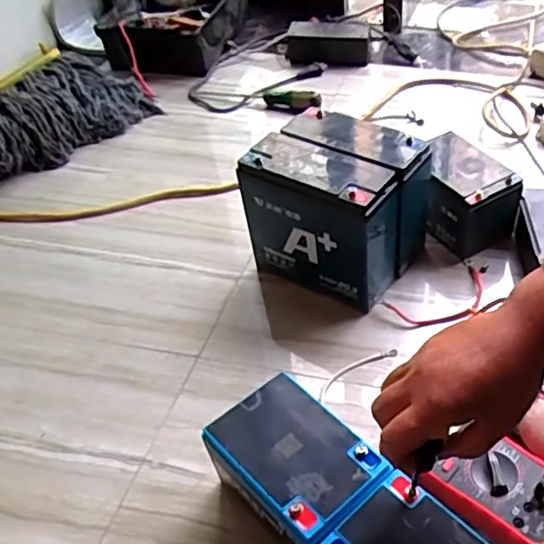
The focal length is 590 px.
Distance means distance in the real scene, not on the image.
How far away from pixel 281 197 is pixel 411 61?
2.110 feet

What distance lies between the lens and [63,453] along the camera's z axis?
66.2cm

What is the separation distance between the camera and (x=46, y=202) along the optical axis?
1.006 meters

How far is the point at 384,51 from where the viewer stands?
1189 millimetres

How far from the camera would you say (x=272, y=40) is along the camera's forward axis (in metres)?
1.227

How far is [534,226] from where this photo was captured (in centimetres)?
73.7

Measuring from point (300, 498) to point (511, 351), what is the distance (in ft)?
0.728

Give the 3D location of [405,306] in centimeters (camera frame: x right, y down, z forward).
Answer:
(17.5, 4.6, 74.5)

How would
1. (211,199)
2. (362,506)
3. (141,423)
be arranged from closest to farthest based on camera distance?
1. (362,506)
2. (141,423)
3. (211,199)

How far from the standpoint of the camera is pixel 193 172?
99.6 centimetres

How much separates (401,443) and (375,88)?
0.933m

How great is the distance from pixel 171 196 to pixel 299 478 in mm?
582

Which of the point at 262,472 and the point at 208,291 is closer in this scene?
the point at 262,472

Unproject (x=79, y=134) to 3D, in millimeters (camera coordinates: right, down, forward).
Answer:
(-307, -222, 1092)

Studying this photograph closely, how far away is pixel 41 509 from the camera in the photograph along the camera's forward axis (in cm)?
61.7

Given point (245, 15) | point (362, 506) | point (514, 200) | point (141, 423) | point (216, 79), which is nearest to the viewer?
point (362, 506)

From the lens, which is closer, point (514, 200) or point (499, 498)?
point (499, 498)

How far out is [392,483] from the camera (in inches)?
18.44

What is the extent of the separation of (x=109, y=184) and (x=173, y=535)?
609 mm

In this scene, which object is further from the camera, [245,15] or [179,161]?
[245,15]

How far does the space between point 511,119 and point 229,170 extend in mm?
511

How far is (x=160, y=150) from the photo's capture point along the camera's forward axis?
105.9 centimetres

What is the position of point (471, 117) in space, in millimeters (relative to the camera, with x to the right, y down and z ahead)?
(354, -270, 1019)
